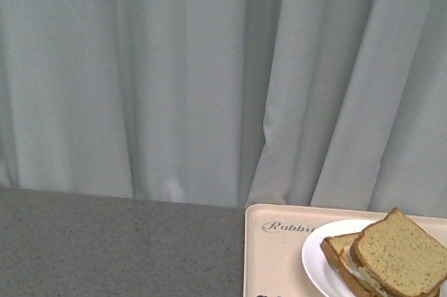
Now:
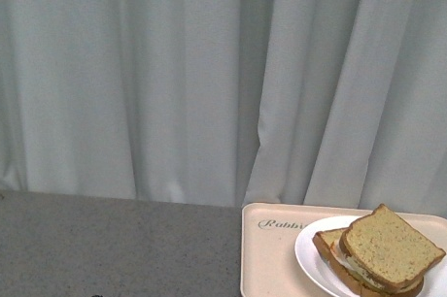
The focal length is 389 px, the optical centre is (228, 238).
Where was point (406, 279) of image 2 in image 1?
[422, 291]
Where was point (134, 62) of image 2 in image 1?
[131, 52]
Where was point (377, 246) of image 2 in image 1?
[391, 255]
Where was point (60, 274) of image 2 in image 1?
[50, 280]
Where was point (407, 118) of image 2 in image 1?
[424, 116]
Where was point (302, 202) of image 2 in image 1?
[309, 203]
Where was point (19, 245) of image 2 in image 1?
[8, 247]
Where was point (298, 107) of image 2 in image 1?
[307, 102]
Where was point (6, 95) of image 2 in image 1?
out of view
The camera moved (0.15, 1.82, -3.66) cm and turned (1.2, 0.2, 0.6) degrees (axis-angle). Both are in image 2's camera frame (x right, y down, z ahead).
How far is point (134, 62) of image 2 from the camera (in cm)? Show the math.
In image 1: (131, 52)
Lens distortion: small
Corrected for the turn = (131, 52) rotated by (-1.2, -0.2, -0.6) degrees = (129, 63)
Parallax in x = 129 - 134 = -5 px, too small to triangulate
Depth by eye ≈ 58.3 cm
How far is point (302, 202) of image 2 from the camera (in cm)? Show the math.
In image 1: (309, 203)
Lens distortion: small
Corrected for the turn = (309, 203) rotated by (-1.2, -0.2, -0.6) degrees = (307, 210)
Parallax in y = 210 - 202 = 8 px, too small to triangulate
Depth by eye ≈ 69.7 cm
